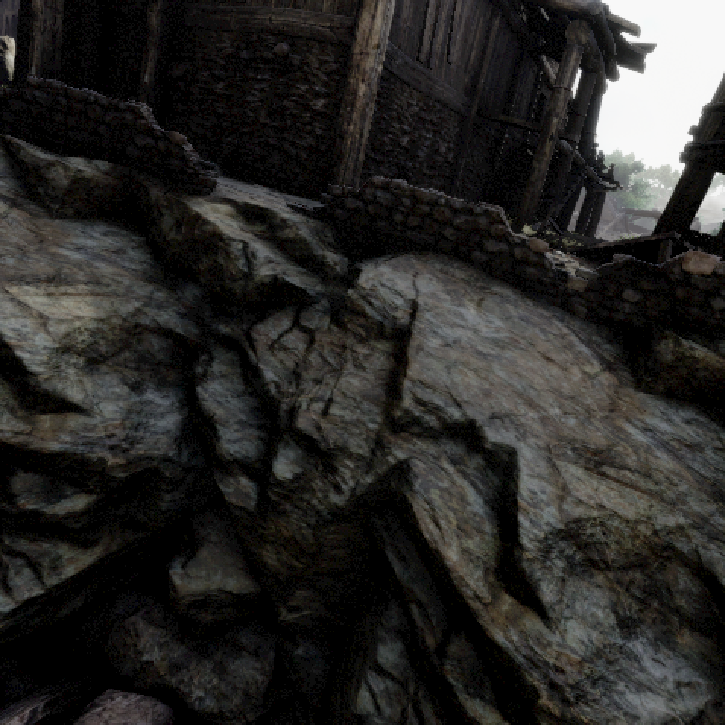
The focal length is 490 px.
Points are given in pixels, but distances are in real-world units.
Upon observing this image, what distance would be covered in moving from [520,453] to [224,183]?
5.97 m

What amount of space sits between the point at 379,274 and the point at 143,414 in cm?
298

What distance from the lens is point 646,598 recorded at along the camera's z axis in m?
3.85

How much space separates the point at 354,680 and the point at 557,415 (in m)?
3.00

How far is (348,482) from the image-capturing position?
15.0ft

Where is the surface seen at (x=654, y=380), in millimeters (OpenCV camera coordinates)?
(3022, 189, 4842)

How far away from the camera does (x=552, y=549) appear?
3701 millimetres

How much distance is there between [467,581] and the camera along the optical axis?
3.80 m

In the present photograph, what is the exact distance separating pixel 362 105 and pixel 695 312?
6024 mm

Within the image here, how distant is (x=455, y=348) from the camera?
4960mm

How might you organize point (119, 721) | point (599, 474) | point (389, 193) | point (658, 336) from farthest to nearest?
point (389, 193) → point (658, 336) → point (119, 721) → point (599, 474)

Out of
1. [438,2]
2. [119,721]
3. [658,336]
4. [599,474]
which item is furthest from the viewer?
[438,2]

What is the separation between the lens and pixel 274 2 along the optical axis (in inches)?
343

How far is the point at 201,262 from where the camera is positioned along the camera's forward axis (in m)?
6.21

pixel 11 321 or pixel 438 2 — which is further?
pixel 438 2

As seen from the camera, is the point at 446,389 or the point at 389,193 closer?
the point at 446,389

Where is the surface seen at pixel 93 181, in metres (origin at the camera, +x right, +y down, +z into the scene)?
(-3.24, -2.19, 6.11)

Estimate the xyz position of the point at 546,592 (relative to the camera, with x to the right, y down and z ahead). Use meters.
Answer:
(1.39, 1.72, 3.58)

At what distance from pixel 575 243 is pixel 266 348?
7610 millimetres

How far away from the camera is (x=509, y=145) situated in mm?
15144

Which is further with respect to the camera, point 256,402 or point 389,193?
point 389,193

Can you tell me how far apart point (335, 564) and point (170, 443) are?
214 cm

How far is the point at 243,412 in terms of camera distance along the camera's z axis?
5467mm
